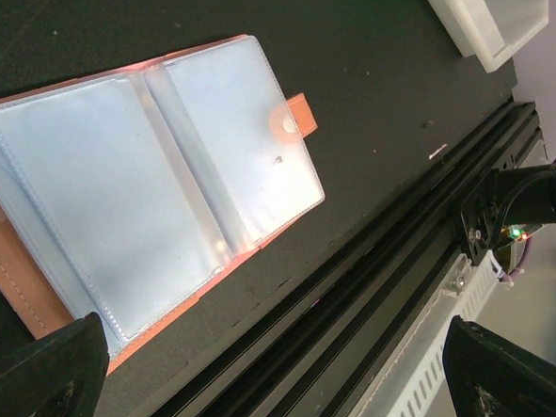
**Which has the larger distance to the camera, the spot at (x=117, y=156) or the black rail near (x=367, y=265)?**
The black rail near (x=367, y=265).

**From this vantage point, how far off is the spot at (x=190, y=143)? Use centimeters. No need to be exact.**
17 centimeters.

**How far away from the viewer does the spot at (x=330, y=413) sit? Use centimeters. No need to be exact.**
22 centimeters.

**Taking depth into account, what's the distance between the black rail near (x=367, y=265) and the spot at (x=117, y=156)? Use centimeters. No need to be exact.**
19 centimeters.

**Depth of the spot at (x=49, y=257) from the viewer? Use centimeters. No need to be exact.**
12 centimeters.

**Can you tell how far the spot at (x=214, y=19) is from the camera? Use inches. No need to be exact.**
8 inches.

